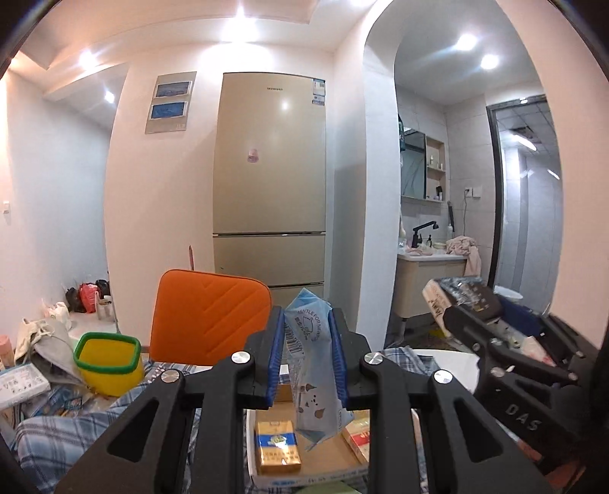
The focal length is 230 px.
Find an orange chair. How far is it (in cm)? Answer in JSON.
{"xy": [208, 315], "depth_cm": 52.9}
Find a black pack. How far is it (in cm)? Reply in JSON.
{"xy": [457, 296], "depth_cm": 14.0}
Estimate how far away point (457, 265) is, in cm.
148.3
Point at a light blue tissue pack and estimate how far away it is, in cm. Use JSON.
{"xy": [314, 376], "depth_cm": 10.0}
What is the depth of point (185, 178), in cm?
134.9
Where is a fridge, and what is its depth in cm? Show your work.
Position in the image: (270, 182)
Opposite edges: (212, 188), (326, 188)
Size in pixels = 326 - 212 = 114 px
Physical size ≈ 52.2 cm
Distance = focal length × physical size / size in pixels = 230 × 52.2 / 114 = 105.3 cm
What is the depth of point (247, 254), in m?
1.037
